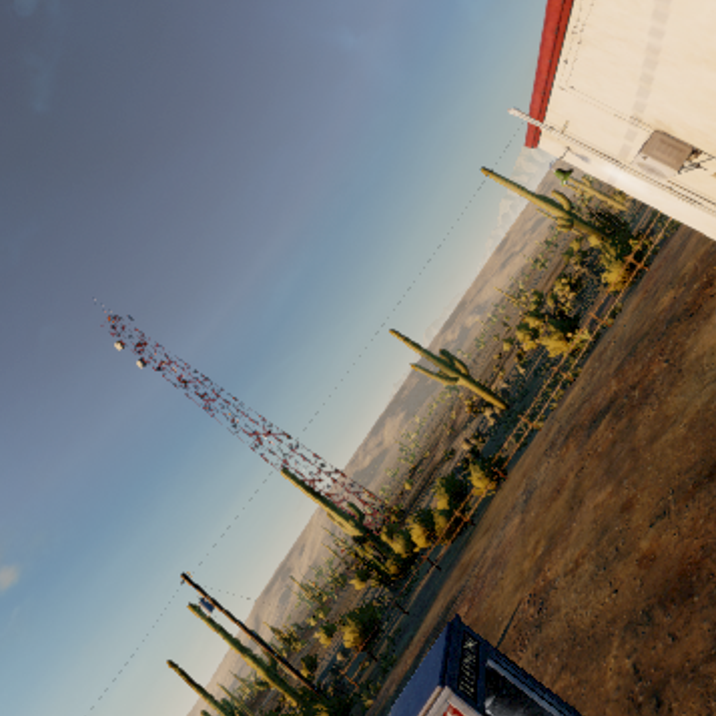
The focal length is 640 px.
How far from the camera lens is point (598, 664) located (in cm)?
1014

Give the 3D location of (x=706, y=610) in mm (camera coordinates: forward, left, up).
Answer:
(8272, -3975, -2772)

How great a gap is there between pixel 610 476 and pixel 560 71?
28.5ft

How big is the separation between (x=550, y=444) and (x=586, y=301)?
66.4 feet

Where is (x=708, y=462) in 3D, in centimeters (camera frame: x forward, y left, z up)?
(1031, -518, -141)

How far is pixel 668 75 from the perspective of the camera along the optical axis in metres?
7.08

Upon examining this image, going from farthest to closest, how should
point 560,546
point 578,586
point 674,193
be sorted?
point 560,546
point 578,586
point 674,193

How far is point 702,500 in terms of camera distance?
32.2 ft

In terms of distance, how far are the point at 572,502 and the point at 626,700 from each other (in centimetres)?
715

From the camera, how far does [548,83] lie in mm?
9184

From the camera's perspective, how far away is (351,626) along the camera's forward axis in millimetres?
38113

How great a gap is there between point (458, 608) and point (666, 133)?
1640 cm

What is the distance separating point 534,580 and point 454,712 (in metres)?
10.9

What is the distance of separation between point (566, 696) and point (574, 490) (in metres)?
6.29

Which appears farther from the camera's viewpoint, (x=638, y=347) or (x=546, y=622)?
(x=638, y=347)

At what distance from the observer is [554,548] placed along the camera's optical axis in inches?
590

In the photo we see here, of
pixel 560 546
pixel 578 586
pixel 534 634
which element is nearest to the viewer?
pixel 578 586

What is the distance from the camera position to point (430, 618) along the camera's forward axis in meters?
25.1

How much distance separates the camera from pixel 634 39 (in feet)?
21.8

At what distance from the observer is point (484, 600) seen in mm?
18510

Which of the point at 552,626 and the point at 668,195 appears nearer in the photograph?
the point at 668,195

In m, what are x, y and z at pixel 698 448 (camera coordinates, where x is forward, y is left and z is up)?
(10.88, -5.33, -1.28)

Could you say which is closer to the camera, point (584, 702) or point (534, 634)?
point (584, 702)
